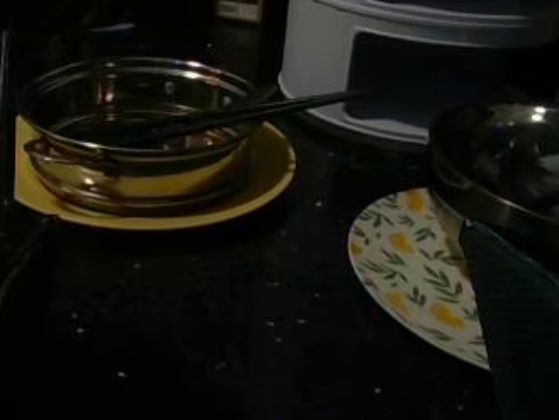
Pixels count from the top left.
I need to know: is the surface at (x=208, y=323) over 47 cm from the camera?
No
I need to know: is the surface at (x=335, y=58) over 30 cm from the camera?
Yes
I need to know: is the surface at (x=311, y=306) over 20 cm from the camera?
Yes
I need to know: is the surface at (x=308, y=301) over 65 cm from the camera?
No
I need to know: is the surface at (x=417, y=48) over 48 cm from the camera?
Yes
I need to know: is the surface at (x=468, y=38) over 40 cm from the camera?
Yes
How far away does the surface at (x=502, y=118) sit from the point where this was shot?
44.8 cm
